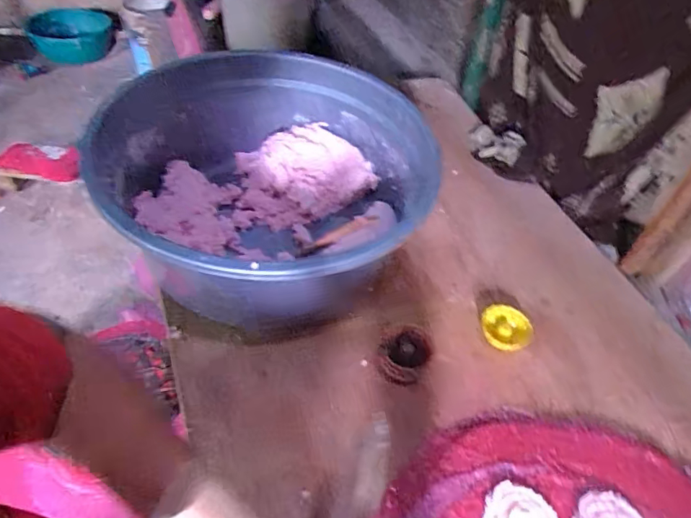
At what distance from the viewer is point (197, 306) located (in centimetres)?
61.6

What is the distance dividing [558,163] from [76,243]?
167.9cm

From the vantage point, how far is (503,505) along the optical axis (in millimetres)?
496

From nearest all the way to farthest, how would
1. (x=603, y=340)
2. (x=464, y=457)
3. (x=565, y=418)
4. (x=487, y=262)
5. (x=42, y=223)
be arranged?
(x=464, y=457) < (x=565, y=418) < (x=603, y=340) < (x=487, y=262) < (x=42, y=223)

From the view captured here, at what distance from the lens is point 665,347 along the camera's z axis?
0.664 meters

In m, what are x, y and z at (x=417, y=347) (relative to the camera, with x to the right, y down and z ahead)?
(0.084, 0.102, 0.583)

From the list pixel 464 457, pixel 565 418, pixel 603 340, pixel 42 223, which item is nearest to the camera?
pixel 464 457

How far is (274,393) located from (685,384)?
509 mm

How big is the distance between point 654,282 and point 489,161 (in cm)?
34.6

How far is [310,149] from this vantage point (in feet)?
2.501

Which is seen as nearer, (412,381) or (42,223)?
(412,381)

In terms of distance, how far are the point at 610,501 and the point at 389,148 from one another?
517mm

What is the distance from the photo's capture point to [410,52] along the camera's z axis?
1.552 m

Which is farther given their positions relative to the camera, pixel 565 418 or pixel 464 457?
pixel 565 418

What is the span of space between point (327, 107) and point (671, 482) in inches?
25.25

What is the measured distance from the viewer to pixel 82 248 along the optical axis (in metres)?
1.848

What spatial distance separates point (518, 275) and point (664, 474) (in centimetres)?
30.6

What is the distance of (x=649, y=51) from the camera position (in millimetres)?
687

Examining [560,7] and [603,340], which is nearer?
[603,340]

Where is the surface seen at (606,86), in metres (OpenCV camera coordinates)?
(0.385, -0.254, 0.744)

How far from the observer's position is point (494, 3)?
1.078 metres

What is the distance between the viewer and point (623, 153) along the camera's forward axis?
0.746 metres

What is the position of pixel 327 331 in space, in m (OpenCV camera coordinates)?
(-0.023, 0.091, 0.633)
